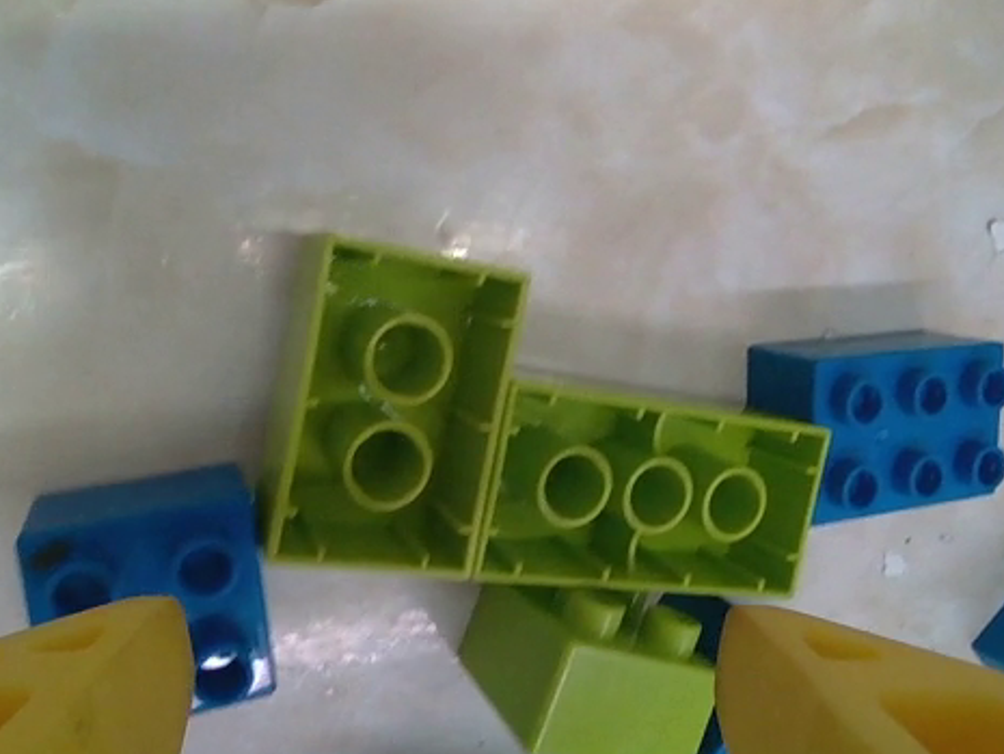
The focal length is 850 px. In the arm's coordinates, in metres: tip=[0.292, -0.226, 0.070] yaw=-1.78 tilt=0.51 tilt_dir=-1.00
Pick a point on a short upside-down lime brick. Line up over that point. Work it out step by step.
Short upside-down lime brick: at (400, 405)
Where the gripper would land: (368, 545)
Gap right in the picture ≈ 0.007 m
Gap up in the picture ≈ 0.020 m
Picture right, in the arm's axes = (cos(yaw), sin(yaw)) = (cos(-1.78), sin(-1.78)) = (-0.208, -0.978)
Picture up, in the arm's axes = (-sin(yaw), cos(yaw)) = (0.978, -0.208)
Move = gap right × picture right + gap up × picture up = 0.007 × (-0.208, -0.978) + 0.020 × (0.978, -0.208) = (0.018, -0.011) m
Target = tip + move = (0.292, -0.226) + (0.018, -0.011) = (0.310, -0.237) m
Length of the move = √(0.018² + (-0.011)²) = 0.021 m
Lined up before moving (within 0.02 m)? 0.021 ≥ 0.02, so no
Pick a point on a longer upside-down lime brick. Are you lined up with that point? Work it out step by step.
Longer upside-down lime brick: at (655, 497)
Where the gripper would land: (368, 545)
Gap right in the picture ≈ 0.052 m
Gap up in the picture ≈ 0.002 m
Picture right, in the arm's axes = (cos(yaw), sin(yaw)) = (cos(-1.78), sin(-1.78)) = (-0.208, -0.978)
Picture up, in the arm's axes = (-sin(yaw), cos(yaw)) = (0.978, -0.208)
Move = gap right × picture right + gap up × picture up = 0.052 × (-0.208, -0.978) + 0.002 × (0.978, -0.208) = (-0.009, -0.051) m
Target = tip + move = (0.292, -0.226) + (-0.009, -0.051) = (0.283, -0.277) m
Length of the move = √((-0.009)² + (-0.051)²) = 0.052 m
Lined up (within 0.02 m)? 0.052 ≥ 0.02, so no
